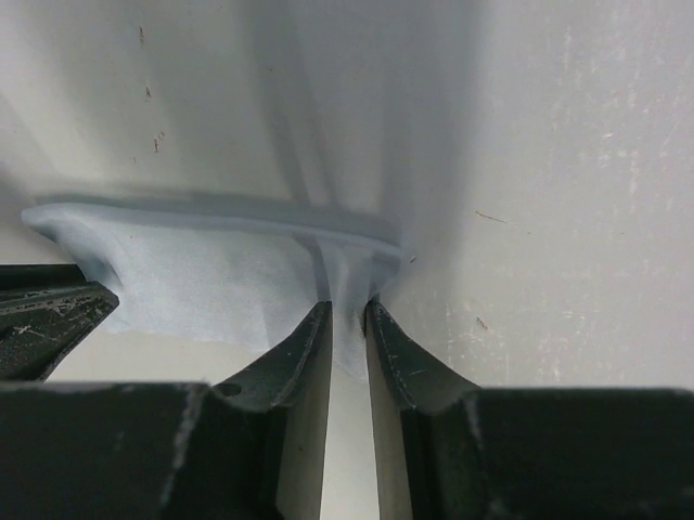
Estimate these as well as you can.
[request] What's the camera's distance to the spot at pixel (219,369), in cm? A rough figure will do.
[reply] approx. 20 cm
[request] Distance from camera to the spot at pixel (168,55): does it exceed 5 cm?
[reply] yes
[request] Which is nearer in depth, the spot at pixel (151,304) or the spot at pixel (213,174)?
[reply] the spot at pixel (213,174)
[request] Depth order question: does the spot at pixel (604,293) come after the spot at pixel (572,367) going away from the camera?
[reply] no
[request] Distance from the spot at pixel (572,367) to the spot at pixel (219,369), in cm? A rough figure will do.
[reply] approx. 15 cm
[request] Camera-to-spot at pixel (55,342) range, in cm? A rough figure will do.
[reply] approx. 16 cm
